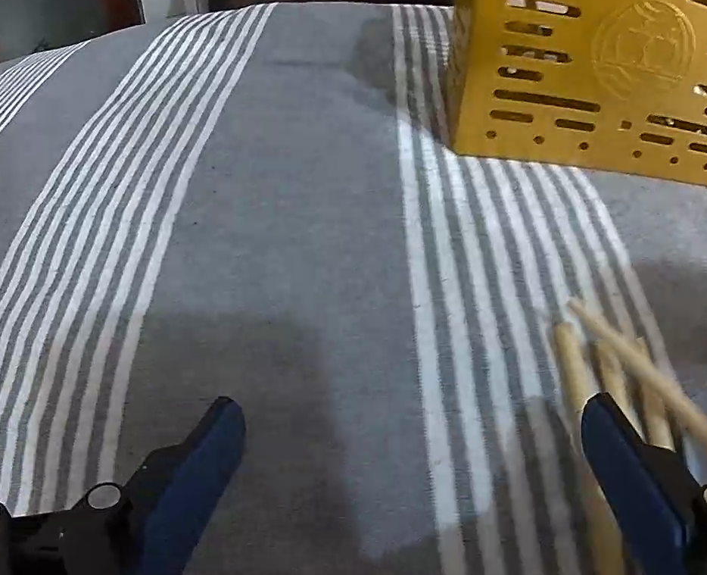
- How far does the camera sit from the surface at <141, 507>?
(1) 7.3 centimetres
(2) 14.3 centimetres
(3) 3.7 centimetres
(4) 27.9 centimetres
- 1
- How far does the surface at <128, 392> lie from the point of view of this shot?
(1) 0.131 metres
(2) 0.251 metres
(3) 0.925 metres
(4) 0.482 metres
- 1
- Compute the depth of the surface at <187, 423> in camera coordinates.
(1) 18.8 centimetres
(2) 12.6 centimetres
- 2
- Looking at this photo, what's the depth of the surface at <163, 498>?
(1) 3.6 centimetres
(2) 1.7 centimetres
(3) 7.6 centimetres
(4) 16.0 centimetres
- 3
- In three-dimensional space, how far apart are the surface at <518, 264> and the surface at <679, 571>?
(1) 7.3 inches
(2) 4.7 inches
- 2
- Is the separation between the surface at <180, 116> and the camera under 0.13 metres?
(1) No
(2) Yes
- 1
